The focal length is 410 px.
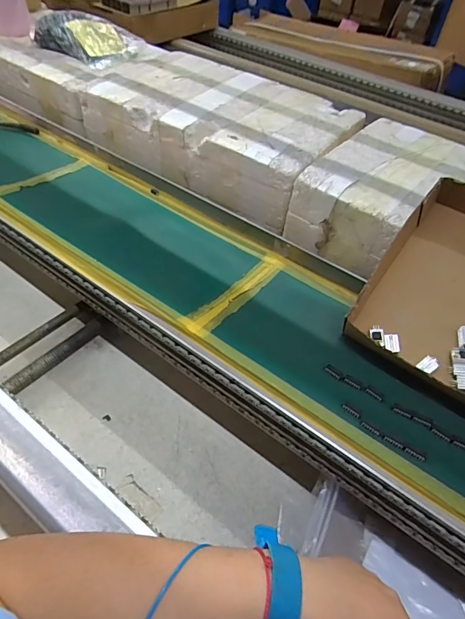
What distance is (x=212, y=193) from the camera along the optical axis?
2.348 ft

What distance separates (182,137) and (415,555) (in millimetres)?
653

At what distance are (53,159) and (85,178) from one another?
93mm

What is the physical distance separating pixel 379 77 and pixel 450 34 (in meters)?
0.606

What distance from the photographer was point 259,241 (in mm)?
574

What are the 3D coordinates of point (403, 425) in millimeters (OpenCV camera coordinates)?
(162, 110, 393)

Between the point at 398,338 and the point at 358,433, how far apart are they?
5.01 inches

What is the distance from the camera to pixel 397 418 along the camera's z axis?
400mm

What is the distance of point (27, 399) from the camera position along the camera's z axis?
50.2cm

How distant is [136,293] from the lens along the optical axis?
1.580 ft

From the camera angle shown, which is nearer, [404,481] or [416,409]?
[404,481]

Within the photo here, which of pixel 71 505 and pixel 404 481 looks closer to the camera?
pixel 71 505

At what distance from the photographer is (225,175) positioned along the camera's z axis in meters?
0.679

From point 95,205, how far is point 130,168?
11.5 centimetres

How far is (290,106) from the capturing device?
0.762m

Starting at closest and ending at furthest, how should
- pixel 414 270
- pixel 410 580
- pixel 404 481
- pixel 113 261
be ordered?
pixel 404 481, pixel 410 580, pixel 414 270, pixel 113 261

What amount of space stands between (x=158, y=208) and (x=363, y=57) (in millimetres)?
1001

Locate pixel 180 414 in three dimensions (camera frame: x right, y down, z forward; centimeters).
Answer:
(-6.4, 12.9, 51.0)

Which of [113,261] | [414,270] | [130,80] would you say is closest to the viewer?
[414,270]

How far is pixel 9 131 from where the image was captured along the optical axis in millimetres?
746

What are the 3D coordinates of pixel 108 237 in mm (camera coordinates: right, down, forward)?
(-170, -99, 566)

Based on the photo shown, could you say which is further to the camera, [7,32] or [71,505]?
[7,32]

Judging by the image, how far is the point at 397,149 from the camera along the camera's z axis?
668 mm
